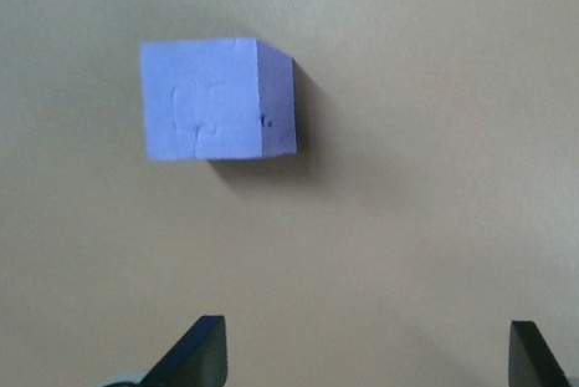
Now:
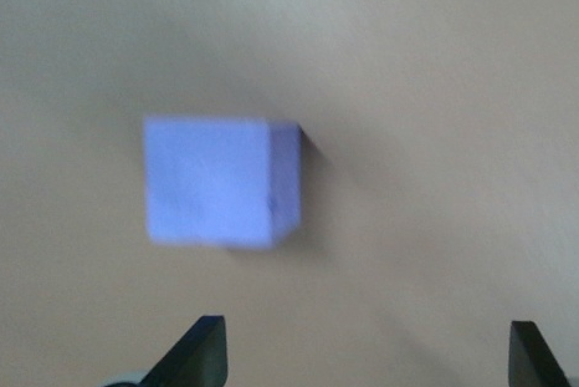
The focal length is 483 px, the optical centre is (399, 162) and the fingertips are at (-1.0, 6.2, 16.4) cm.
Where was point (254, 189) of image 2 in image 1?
[246, 105]
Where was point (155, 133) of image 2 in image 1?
[150, 55]
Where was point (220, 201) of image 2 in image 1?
[214, 119]
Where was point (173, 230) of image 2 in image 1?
[170, 151]
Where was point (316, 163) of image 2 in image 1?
[309, 93]
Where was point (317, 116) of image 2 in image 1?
[308, 46]
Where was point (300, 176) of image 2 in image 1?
[294, 103]
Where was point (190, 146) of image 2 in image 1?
[184, 66]
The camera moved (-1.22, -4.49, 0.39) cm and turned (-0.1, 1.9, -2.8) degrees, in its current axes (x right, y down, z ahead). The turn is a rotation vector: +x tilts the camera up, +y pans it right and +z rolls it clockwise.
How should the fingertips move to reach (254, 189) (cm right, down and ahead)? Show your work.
Match in image 1: (246, 105)
Lens distortion: small
With the camera's turn undone = (246, 105) rotated by (0.1, -1.9, 2.8) degrees = (231, 96)
Disparity in y = 96 - 189 = -93 px
Pixels from centre = 96 - 162 = -66 px
Depth = (focal length * move down - pixels from centre * move ahead) / disparity = (483 * (-4.49) - (-66) * 0.39) / (-93) = (-2168.67 - (-25.74)) / (-93) = -2142.93 / (-93) = 23.0 cm
Right of the camera = (x - centre x) * depth / focal length = (254 - 399) * 23.0 / 483 = -6.9 cm
Down from the camera = (y - centre y) * depth / focal length = (189 - 162) * 23.0 / 483 = 1.3 cm
Offset = (right, down, depth) - fingertips = (-6.9, 1.3, 23.0) - (-1.0, 6.2, 16.4) = (-5.9, -4.9, 6.6) cm
Between the fingers? no
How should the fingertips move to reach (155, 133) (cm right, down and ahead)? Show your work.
Match in image 1: (150, 55)
Lens distortion: small
With the camera's turn undone = (150, 55) rotated by (0.1, -1.9, 2.8) degrees = (135, 40)
Disparity in y = 40 - 133 = -93 px
Pixels from centre = 40 - 162 = -122 px
Depth = (focal length * move down - pixels from centre * move ahead) / disparity = (483 * (-4.49) - (-122) * 0.39) / (-93) = (-2168.67 - (-47.58)) / (-93) = -2121.09 / (-93) = 22.8 cm
Right of the camera = (x - centre x) * depth / focal length = (155 - 399) * 22.8 / 483 = -11.5 cm
Down from the camera = (y - centre y) * depth / focal length = (133 - 162) * 22.8 / 483 = -1.4 cm
Offset = (right, down, depth) - fingertips = (-11.5, -1.4, 22.8) - (-1.0, 6.2, 16.4) = (-10.5, -7.6, 6.4) cm
Between the fingers? no
